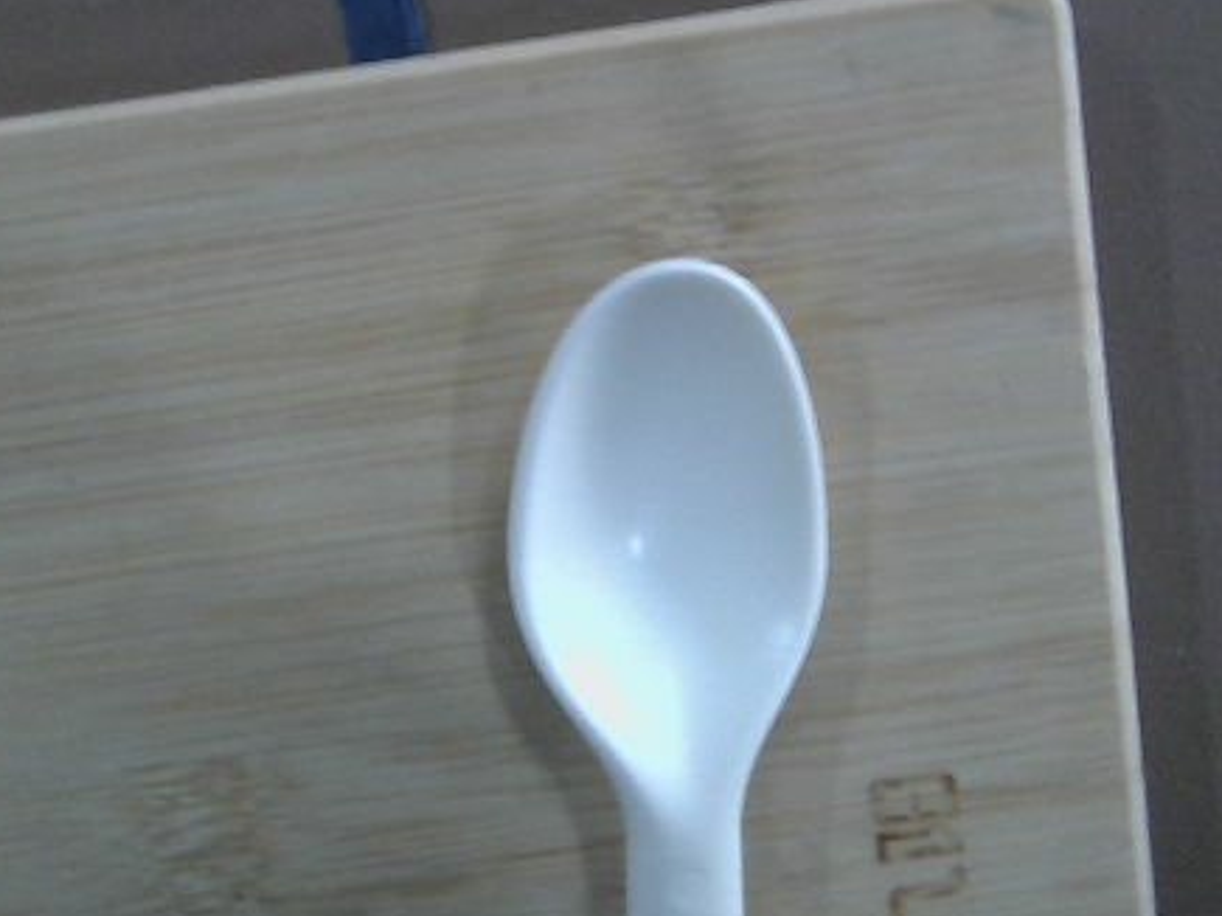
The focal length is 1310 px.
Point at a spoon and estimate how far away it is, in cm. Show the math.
Location: (664, 540)
Opposite edges: (526, 642), (807, 642)
Apparent size = 807 − 526 = 281 px
Actual size ≈ 3.0 cm
Distance from the camera = focal length × actual size / apparent size = 1310 × 3.0 / 281 = 14.0 cm
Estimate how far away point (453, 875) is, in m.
0.148
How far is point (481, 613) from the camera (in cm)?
14.4
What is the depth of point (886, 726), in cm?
14.5
